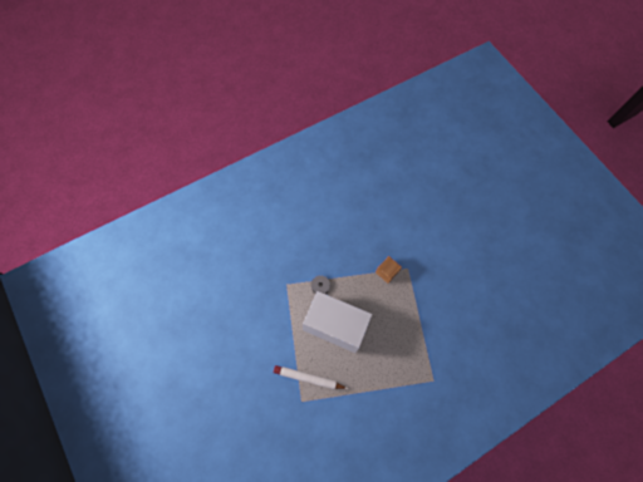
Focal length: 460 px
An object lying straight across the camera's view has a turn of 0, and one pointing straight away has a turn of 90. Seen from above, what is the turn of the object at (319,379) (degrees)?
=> 14 deg
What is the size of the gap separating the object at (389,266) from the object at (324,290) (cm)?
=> 10 cm
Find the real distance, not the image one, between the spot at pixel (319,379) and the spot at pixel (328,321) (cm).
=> 11 cm
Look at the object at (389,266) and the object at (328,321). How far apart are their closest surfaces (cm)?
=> 9 cm
